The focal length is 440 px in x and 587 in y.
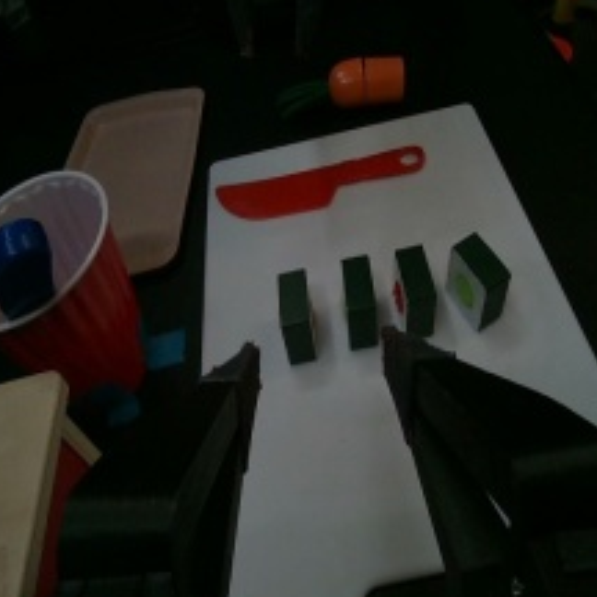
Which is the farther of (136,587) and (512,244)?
(512,244)

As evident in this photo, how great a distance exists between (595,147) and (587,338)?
0.516ft

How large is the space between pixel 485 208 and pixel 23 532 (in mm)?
346

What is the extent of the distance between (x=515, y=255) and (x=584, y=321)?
6.0 cm

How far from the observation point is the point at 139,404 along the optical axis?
32.4 cm

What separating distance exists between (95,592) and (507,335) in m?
0.29

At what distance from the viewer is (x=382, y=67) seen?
16.72 inches

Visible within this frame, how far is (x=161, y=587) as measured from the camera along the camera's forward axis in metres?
0.07

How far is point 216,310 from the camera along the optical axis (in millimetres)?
353

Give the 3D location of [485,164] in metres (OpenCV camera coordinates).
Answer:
(0.167, -0.090, 0.380)

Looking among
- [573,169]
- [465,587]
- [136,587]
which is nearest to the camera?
[136,587]

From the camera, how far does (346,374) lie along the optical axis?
30.8 cm

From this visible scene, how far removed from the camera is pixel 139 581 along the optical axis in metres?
0.07

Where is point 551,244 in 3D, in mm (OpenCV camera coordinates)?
(198, -32, 329)

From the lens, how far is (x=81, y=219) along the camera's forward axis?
0.30 m

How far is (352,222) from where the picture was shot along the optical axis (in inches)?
14.68

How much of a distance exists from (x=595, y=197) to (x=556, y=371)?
13.6 cm

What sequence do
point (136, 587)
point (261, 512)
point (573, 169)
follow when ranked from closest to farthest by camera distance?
point (136, 587)
point (261, 512)
point (573, 169)

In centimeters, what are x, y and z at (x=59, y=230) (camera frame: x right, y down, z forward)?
(-16.4, -3.5, 30.1)

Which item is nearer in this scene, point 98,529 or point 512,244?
point 98,529

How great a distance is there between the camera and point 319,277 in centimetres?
35.2

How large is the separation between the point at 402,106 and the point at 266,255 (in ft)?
0.63

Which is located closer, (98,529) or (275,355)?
(98,529)
